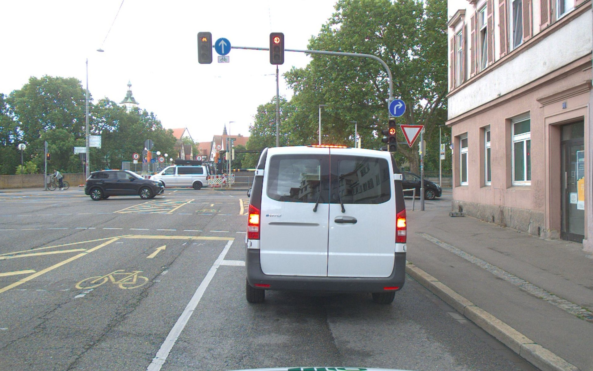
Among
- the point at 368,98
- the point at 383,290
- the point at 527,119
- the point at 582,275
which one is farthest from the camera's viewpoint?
the point at 368,98

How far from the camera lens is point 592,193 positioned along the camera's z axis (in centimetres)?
976

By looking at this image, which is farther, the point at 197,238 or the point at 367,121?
the point at 367,121

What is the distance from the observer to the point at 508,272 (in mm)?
8160

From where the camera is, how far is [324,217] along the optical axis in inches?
213

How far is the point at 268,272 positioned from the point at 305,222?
26.0 inches

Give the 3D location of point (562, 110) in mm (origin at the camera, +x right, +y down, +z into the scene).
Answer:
(5723, -1503, 10914)

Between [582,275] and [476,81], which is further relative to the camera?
[476,81]

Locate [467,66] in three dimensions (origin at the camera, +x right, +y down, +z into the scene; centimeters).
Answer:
(581, -386, 1740)

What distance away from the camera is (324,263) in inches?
214

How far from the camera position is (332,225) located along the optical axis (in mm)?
5432

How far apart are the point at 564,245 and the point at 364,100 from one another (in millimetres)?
32050

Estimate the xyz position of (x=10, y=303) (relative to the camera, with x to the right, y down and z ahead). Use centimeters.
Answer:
(-351, 139, 603)

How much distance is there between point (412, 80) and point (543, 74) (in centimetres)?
3138

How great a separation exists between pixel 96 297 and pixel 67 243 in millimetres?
5010

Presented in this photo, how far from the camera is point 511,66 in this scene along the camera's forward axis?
1370cm

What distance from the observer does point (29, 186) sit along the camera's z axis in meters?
44.6

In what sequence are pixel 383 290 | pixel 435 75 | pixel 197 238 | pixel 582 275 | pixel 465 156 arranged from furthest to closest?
pixel 435 75
pixel 465 156
pixel 197 238
pixel 582 275
pixel 383 290

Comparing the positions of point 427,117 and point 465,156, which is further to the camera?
point 427,117

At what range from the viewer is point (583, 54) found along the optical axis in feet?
33.0

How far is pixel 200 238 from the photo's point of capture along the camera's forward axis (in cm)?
1176

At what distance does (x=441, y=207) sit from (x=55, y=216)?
1506 centimetres

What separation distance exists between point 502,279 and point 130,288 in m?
5.41
